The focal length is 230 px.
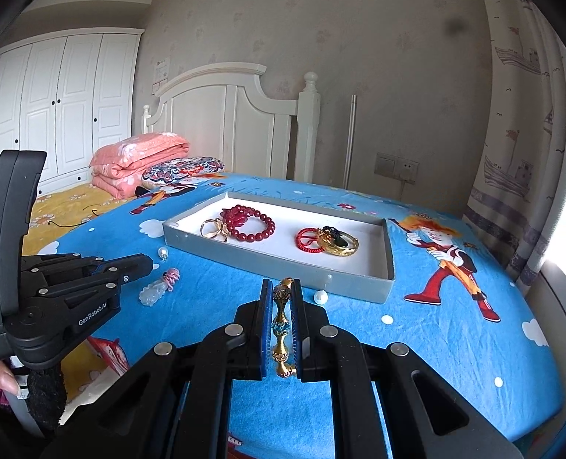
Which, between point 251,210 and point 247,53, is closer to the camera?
point 251,210

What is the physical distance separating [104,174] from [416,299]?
1.500 metres

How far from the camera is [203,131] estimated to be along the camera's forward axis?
1.193 meters

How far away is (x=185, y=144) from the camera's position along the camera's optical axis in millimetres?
1260

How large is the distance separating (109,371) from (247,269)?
0.600 feet

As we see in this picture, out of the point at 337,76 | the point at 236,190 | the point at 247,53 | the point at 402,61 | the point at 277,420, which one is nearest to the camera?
the point at 277,420

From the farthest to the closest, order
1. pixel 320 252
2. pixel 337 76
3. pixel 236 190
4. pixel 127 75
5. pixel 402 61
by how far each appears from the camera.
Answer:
pixel 127 75 > pixel 337 76 > pixel 402 61 > pixel 236 190 > pixel 320 252

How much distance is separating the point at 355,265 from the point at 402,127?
2.387 feet

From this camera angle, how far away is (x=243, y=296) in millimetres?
218

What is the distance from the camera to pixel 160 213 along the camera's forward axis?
0.391 meters

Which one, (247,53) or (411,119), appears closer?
(411,119)

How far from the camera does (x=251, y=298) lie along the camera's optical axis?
0.217 metres

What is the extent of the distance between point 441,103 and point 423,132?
5.82 inches

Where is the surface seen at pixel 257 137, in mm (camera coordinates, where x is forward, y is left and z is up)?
(1021, 121, 439)

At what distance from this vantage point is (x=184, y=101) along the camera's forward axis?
3.930 feet

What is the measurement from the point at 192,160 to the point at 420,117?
38.87 inches

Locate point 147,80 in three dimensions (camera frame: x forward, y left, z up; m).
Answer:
(1.455, 1.226, 1.361)

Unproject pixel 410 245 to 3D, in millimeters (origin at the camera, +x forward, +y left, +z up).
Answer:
(336, -213, -27)

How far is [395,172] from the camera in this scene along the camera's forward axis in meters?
0.796

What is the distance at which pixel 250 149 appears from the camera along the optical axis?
1061mm

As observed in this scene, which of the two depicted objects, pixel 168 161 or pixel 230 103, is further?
pixel 230 103

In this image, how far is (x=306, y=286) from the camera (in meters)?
0.234

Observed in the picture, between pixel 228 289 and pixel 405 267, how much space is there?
0.758 feet
